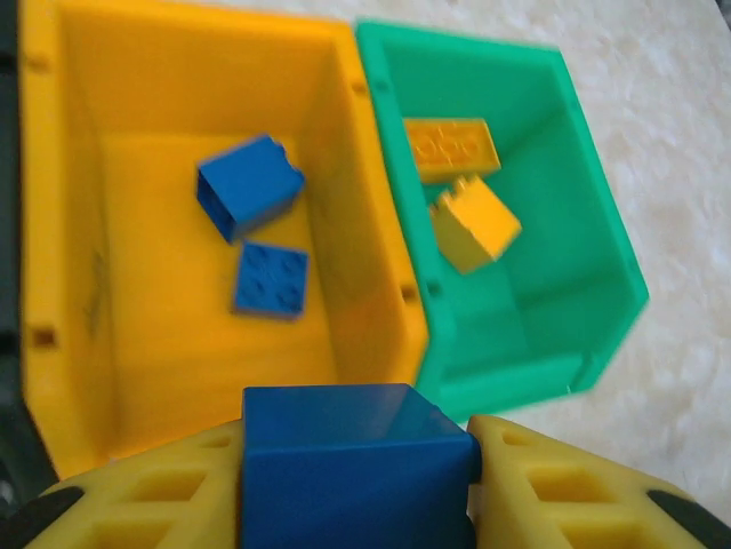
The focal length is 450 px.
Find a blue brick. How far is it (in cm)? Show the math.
Location: (249, 183)
Edge pixels: (205, 209), (288, 161)
Size in the image = sqrt((288 - 205)^2 + (209 - 161)^2) = 96 px
Physical size: about 4.7 cm
Distance from the camera = focal length * physical size / size in the image = 450 * 4.7 / 96 = 22.0 cm
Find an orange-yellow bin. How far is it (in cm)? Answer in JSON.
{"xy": [141, 88], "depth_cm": 19.0}
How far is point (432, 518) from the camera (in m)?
0.07
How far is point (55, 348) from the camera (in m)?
0.12
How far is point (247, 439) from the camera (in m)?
0.07
